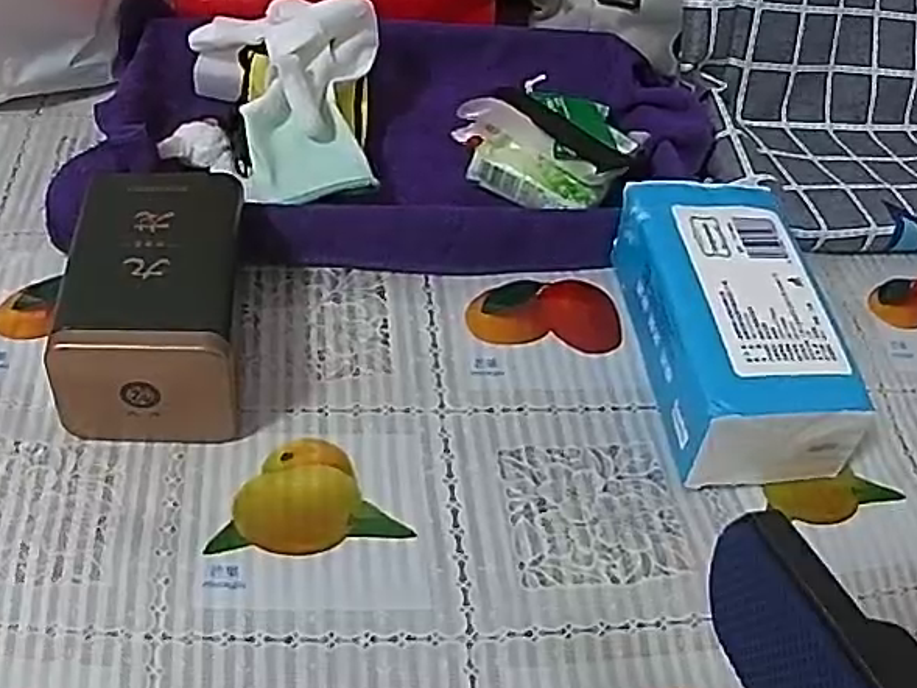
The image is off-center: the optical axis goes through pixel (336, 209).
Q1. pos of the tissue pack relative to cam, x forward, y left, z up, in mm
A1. (408, -189, -36)

